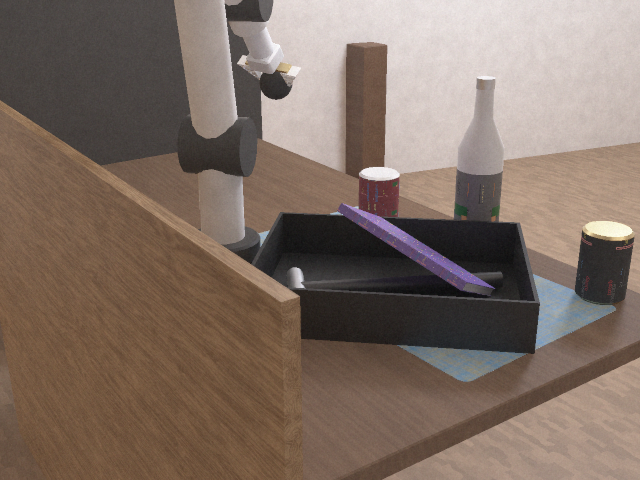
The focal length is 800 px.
the book at pixel <417, 251> depth (from camera) (feet) = 4
the ball at pixel <274, 86> depth (from camera) (feet) = 5
the can at pixel <604, 262> depth (from camera) (feet) = 4
the point at <467, 322> depth (from camera) (feet) = 3
